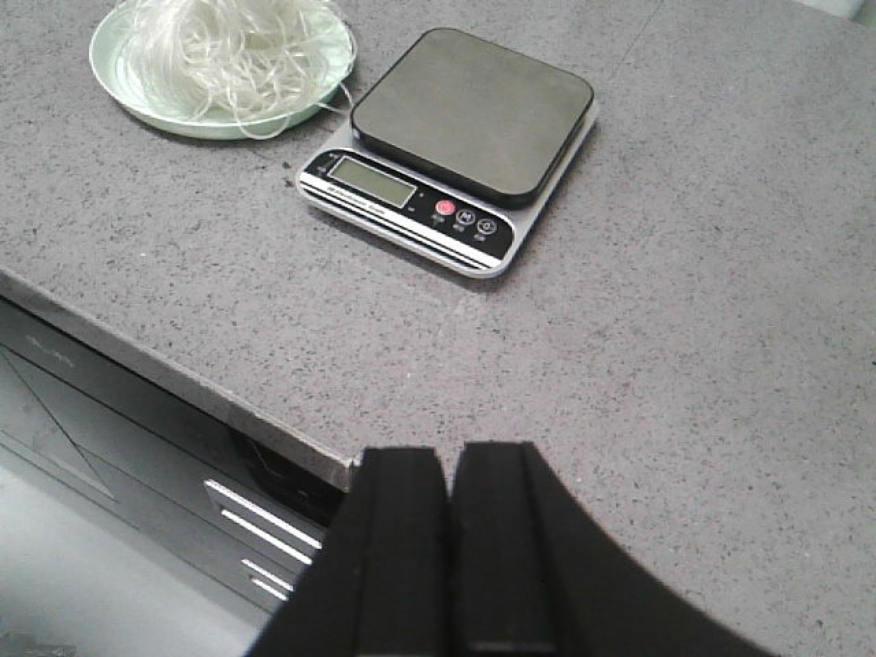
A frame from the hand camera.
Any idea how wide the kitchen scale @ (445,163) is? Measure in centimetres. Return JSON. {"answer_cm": 14.3}
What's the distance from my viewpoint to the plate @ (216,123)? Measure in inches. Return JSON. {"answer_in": 18.1}
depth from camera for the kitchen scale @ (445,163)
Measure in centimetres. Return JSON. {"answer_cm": 43.3}
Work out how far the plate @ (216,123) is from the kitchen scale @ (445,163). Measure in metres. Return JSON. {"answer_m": 0.161}
